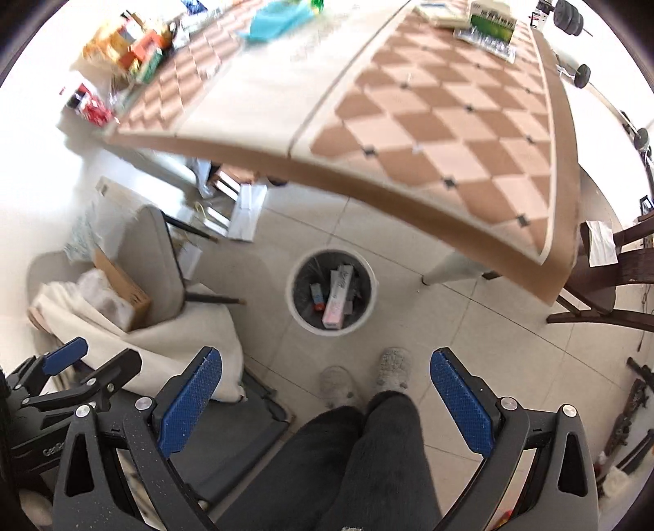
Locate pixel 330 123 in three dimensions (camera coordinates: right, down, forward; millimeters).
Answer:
(6, -166, 238)

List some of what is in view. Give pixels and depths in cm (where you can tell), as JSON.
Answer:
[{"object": "crumpled blue sheet", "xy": [278, 18]}, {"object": "dark wooden chair", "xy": [601, 286]}, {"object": "checkered table", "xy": [428, 122], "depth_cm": 21.6}, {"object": "round white bin", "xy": [300, 317], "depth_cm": 69.7}, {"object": "green box", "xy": [491, 22]}, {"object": "cardboard box", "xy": [123, 286], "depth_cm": 49.9}]

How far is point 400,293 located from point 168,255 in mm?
786

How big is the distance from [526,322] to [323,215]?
0.95 meters

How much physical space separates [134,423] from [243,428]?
773mm

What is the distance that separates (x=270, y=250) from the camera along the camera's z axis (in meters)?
1.03

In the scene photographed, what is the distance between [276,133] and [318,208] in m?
0.77

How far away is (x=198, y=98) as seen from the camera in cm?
29.6

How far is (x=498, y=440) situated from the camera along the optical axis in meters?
0.05

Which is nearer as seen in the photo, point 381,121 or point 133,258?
point 381,121

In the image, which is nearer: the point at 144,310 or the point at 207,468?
the point at 207,468

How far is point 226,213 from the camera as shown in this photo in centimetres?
109.1

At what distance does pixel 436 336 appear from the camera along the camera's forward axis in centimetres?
84.4

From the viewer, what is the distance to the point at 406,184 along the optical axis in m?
0.21

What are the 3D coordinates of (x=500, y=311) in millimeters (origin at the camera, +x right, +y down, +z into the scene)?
(676, 131, 799)

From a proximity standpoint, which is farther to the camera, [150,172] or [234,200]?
[234,200]

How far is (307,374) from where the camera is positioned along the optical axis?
0.93m

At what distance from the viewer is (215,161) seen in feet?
0.96
